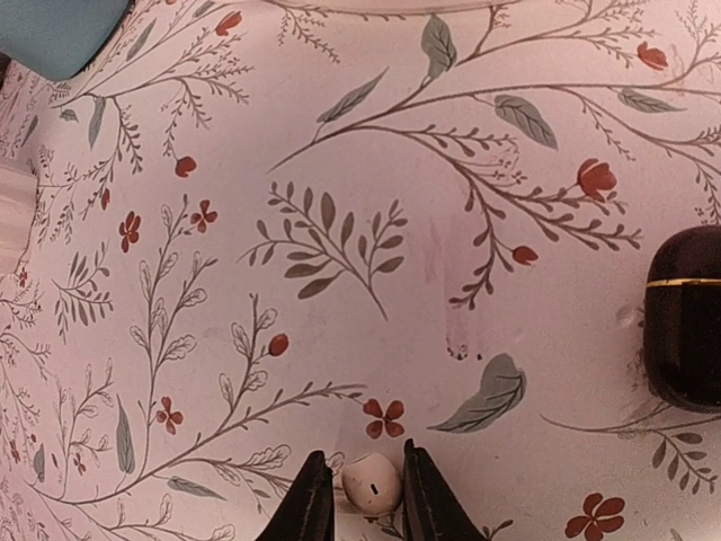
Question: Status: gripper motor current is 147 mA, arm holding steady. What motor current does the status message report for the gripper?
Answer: 147 mA

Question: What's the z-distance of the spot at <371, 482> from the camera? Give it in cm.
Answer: ~9.2 cm.

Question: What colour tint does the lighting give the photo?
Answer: A pinkish tint

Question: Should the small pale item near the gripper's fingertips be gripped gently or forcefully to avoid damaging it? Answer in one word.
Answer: Gently

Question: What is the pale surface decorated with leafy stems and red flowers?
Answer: It is a floral-patterned covering, like a tablecloth.

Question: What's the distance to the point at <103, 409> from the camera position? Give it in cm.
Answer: ~13.8 cm.

